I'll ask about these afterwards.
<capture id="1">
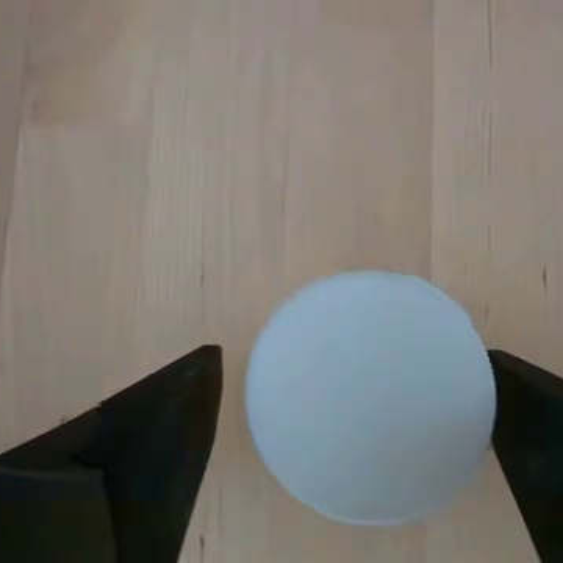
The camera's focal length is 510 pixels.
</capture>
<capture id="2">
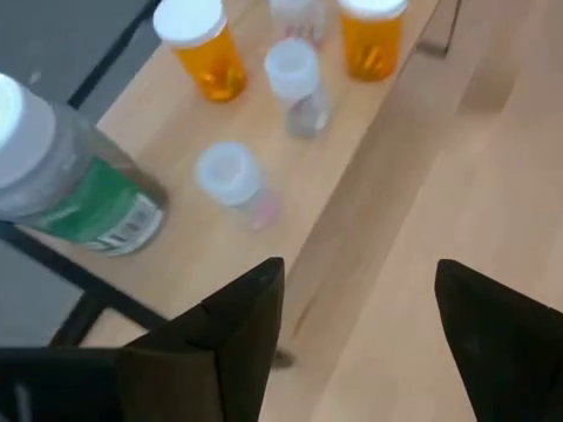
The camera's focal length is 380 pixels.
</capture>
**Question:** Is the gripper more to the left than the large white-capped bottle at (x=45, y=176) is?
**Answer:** No

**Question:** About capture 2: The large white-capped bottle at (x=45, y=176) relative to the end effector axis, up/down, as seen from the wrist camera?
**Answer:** Jog 1.4 centimeters up.

